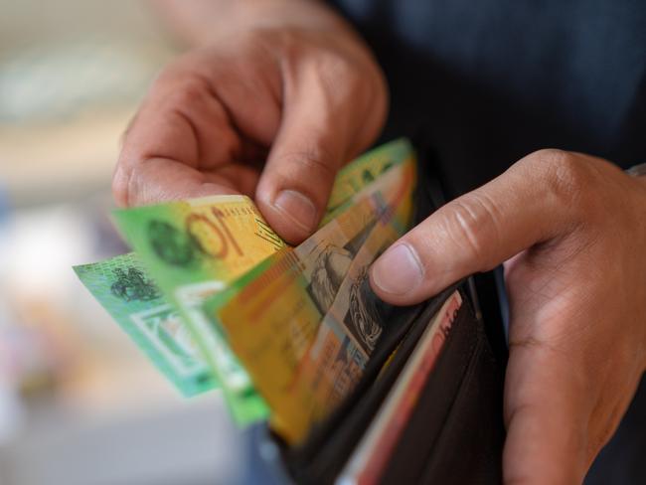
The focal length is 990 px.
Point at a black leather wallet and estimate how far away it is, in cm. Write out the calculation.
Position in the image: (437, 406)
Opposite edges: (345, 484), (488, 296)
Apparent size = sqrt((488 - 345)^2 + (484 - 296)^2) = 236 px
True size ≈ 7.3 cm
Distance from the camera = focal length * true size / apparent size = 990 * 7.3 / 236 = 30.6 cm
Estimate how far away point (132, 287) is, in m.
0.322
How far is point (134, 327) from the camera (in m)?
0.322
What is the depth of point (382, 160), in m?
0.404
